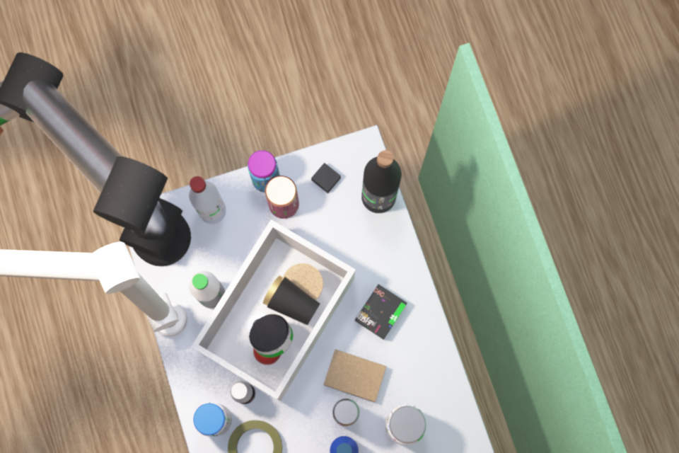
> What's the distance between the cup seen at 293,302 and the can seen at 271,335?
0.3 feet
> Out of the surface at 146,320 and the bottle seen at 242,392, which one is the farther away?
the surface at 146,320
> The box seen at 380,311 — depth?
6.6 feet
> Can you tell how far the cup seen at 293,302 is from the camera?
6.3 feet
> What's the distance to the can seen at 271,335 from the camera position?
6.4 feet
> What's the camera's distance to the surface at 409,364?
6.7 feet
